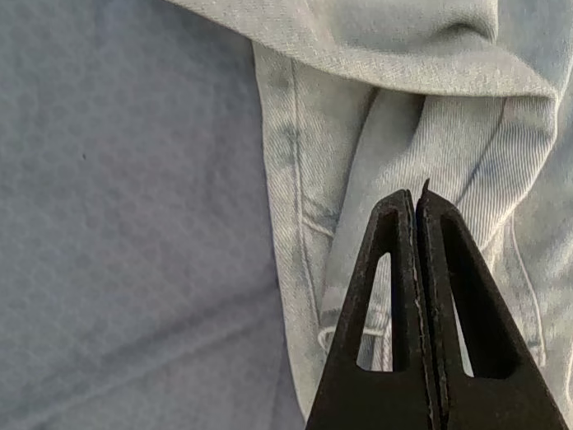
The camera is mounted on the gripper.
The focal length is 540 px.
the spot at (277, 54) z-depth: 25.6 cm
the spot at (128, 12) z distance from camera: 23.0 cm
depth reading for the spot at (132, 328): 25.1 cm
estimated depth of the spot at (311, 39): 23.2 cm
distance camera to the spot at (434, 67): 23.0 cm
